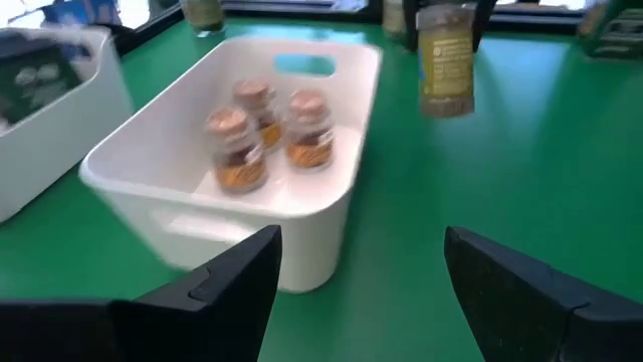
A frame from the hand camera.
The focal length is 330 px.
- What's the range from the camera to the spot at pixel (277, 78), in mm? Answer in a sentence.
- Its depth is about 305 mm.
- What's the range from the camera to the spot at pixel (514, 291), in mm? Answer in a sentence.
- Its depth is about 70 mm.
- What's the range from the camera to the spot at pixel (218, 17), in mm? Answer in a sentence.
- Its depth is about 525 mm.
- What's the range from the camera to the spot at pixel (595, 111), in mm? Answer in a sentence.
- Its depth is about 340 mm.
